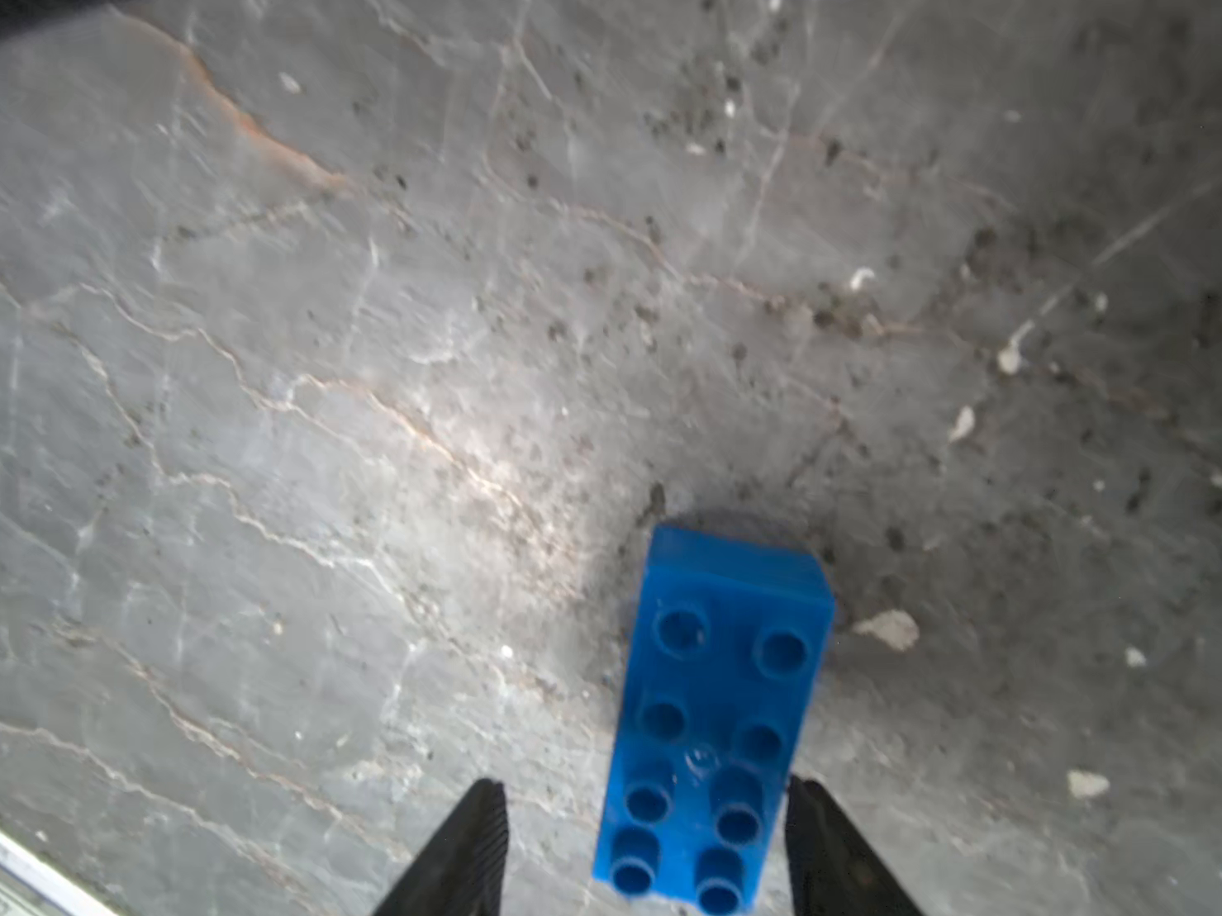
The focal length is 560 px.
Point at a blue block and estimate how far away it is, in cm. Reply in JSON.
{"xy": [734, 601], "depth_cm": 8.9}
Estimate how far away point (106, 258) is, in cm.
10.5
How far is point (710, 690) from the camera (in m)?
0.093
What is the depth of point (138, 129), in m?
0.098
